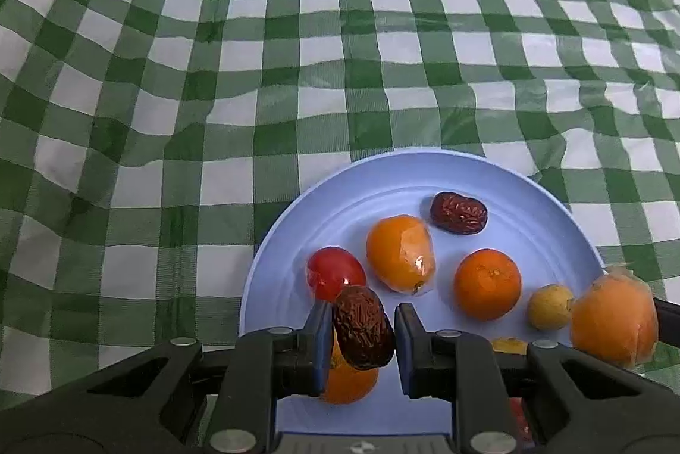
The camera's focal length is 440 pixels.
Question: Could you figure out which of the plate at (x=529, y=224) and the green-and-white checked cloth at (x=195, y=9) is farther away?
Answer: the green-and-white checked cloth

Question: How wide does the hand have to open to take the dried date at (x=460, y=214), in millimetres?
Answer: roughly 22 mm

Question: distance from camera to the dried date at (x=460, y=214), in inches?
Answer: roughly 9.7 in

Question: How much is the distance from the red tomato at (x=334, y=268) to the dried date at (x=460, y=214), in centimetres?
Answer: roughly 7.8 cm

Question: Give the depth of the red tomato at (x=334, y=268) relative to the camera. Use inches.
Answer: roughly 8.6 in

